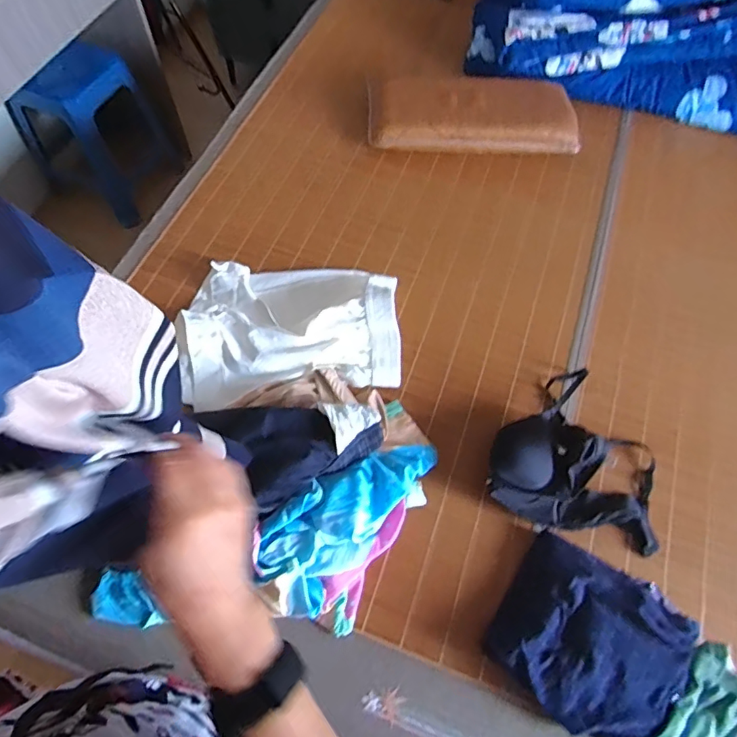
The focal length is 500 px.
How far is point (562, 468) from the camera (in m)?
0.784
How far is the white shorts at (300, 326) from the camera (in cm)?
92.4
